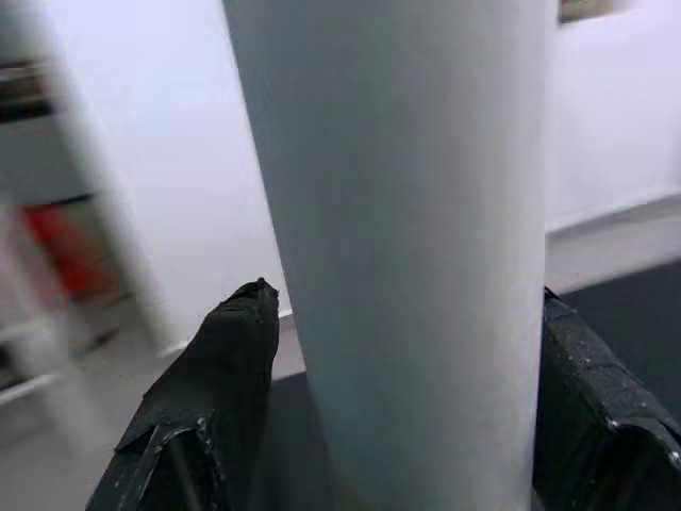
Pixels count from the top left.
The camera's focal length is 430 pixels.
By my estimate, pixel (559,491) is 7 cm from the camera.
By my estimate, pixel (368,494) is 7 cm from the camera.
From where the picture was taken, pixel (531,382) is about 6 cm away.
distance from pixel (458,482) to pixel (531,382) is roughly 2 cm
The distance between the camera and pixel (458,482) comes out to 6 cm.
The distance separating pixel (559,491) and pixel (368,494) is roughly 3 cm.
